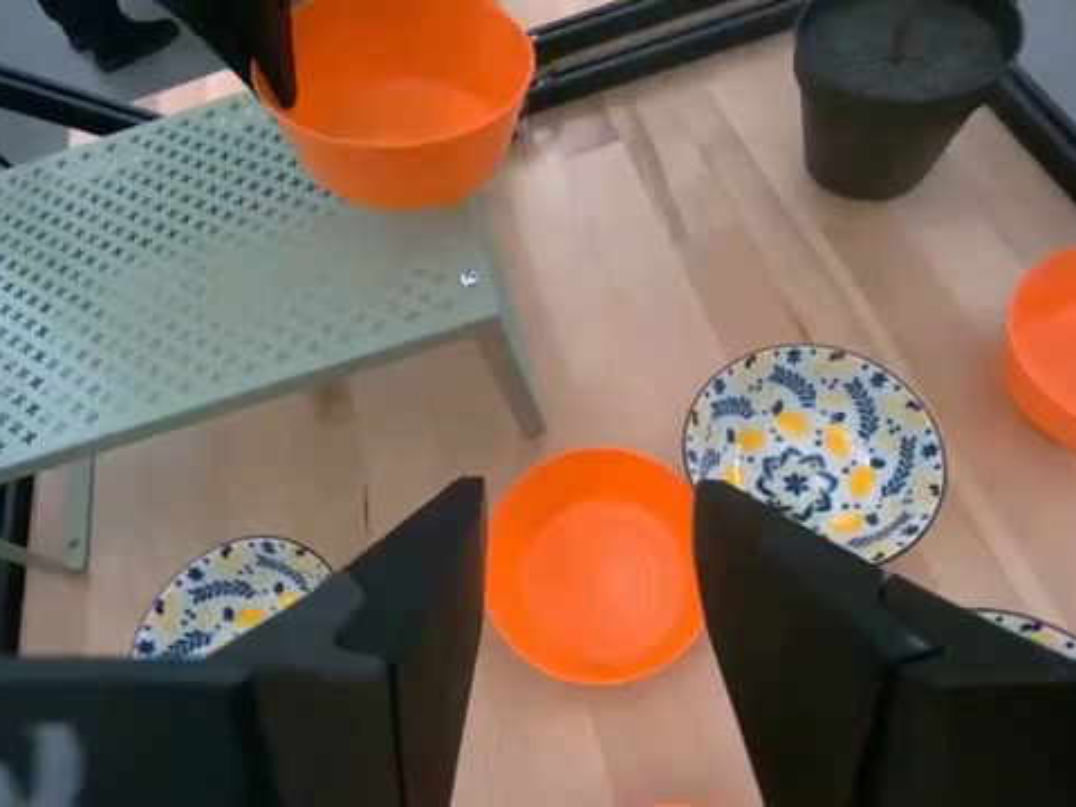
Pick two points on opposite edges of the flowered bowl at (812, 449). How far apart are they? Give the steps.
Real span ≈ 12.5 cm
Edges: (704, 384), (944, 495)
Span in the image = √((944 - 704)² + (495 - 384)²) = 264 px
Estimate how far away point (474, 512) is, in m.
0.091
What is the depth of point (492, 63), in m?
0.342
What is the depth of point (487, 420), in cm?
47.0
